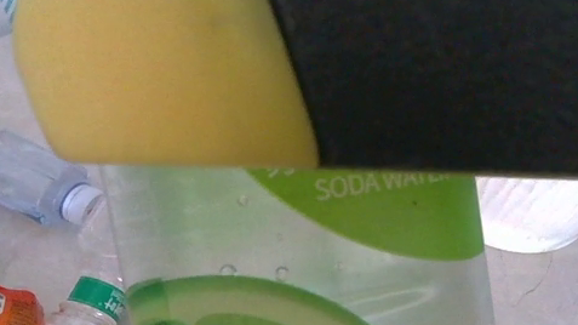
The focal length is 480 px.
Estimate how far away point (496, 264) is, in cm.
44.7
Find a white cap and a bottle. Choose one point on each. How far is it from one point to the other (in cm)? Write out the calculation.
White cap: at (83, 198), depth ≈ 36.7 cm
Bottle: at (18, 174), depth ≈ 36.3 cm
Gap in the image plane ≈ 5.2 cm
Depth gap = 36.7 - 36.3 = 0.4 cm
Straight-line distance = √(gap in the image plane² + depth gap²) = √(5.2² + 0.4²) = 5.2 cm
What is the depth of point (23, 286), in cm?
35.7
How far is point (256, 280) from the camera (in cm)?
5.5
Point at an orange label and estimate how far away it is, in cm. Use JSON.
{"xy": [5, 315], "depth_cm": 29.2}
